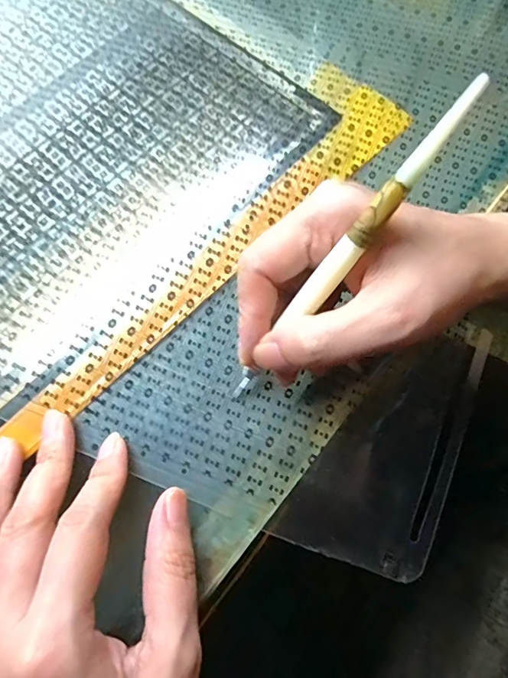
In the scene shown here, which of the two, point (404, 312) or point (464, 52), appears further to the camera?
point (464, 52)

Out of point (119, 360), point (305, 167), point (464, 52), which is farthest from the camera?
point (464, 52)

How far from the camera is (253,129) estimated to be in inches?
9.86

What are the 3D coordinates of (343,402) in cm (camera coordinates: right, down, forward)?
(4.1, 2.9, 20.6)

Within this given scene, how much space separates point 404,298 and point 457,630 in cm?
26.0

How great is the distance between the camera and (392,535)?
206 mm

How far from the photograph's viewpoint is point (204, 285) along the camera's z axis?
22.4 cm

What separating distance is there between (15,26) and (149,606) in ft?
1.12

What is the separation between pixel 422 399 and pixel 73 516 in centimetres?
15.9

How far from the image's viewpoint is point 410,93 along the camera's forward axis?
0.26 metres

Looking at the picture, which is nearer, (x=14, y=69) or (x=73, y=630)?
(x=73, y=630)

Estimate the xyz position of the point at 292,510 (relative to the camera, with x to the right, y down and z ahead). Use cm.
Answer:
(1.7, 7.4, 19.4)

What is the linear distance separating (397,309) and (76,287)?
0.15 meters

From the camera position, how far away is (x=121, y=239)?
0.755ft

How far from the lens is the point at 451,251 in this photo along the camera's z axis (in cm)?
16.7

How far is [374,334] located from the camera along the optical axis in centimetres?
16.0

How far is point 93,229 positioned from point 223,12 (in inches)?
6.83

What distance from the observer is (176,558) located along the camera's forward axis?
0.17m

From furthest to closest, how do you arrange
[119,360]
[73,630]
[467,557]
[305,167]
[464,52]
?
[467,557] → [464,52] → [305,167] → [119,360] → [73,630]

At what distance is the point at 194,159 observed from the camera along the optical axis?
245mm

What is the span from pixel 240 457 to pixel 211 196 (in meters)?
0.14

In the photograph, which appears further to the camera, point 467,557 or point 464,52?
point 467,557

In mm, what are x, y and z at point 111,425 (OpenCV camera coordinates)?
(-66, 40, 205)
